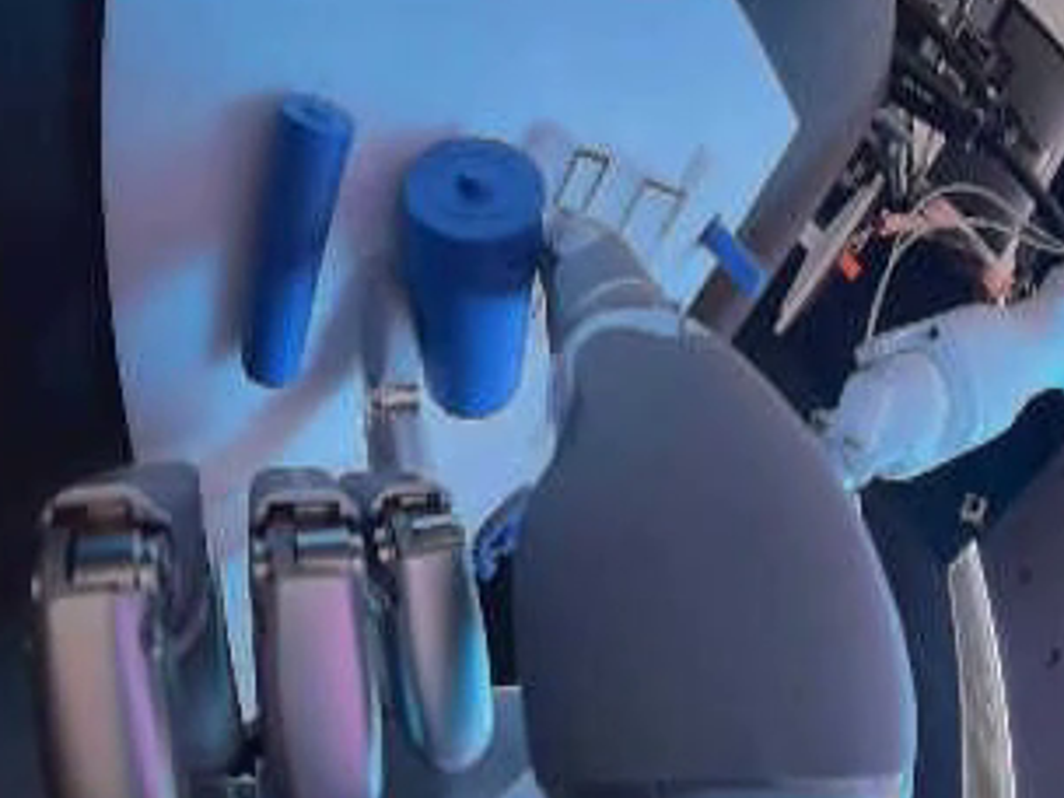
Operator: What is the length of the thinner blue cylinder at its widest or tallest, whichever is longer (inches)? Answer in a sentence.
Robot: The length of the thinner blue cylinder is about 2 inches.
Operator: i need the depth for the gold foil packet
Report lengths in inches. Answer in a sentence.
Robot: This image doesn't seem to have a gold foil packet in it.
